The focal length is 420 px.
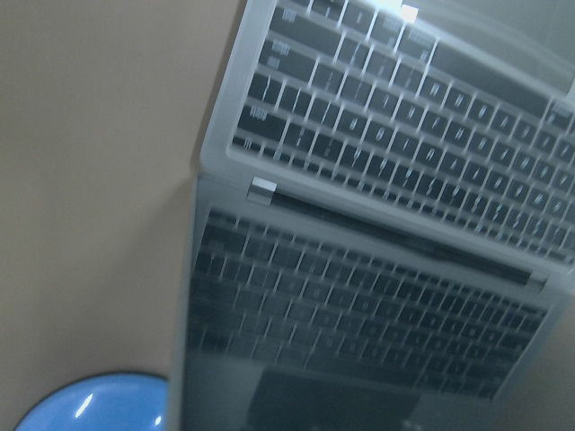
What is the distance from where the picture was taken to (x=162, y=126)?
25.7 centimetres

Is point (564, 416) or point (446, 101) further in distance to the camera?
point (564, 416)

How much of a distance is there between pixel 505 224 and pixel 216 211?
22.1 centimetres

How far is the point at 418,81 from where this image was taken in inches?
11.18

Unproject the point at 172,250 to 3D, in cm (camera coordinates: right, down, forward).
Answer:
(-7.5, 2.1, 27.2)

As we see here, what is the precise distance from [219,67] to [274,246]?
119 millimetres

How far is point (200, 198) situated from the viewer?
0.265m

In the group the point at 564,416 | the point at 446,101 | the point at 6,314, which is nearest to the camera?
the point at 6,314

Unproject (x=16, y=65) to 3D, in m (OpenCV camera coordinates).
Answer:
(-0.152, -0.085, 0.233)

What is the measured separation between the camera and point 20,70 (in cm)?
23.4

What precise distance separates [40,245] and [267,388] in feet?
0.590

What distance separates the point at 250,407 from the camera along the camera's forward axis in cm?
30.5

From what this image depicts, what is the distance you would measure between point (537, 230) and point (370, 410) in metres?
0.195

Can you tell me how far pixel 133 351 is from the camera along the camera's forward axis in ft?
0.911

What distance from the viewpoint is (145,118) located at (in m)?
0.254

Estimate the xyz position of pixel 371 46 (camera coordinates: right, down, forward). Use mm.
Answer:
(54, -112, 272)

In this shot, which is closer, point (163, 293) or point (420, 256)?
point (163, 293)

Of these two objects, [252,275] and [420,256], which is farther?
[420,256]

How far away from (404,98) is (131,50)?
0.176 metres

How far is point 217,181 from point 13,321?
0.152m

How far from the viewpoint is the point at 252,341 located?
29.4 centimetres

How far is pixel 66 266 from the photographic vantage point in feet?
0.847

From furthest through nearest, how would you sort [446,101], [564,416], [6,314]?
[564,416] > [446,101] > [6,314]
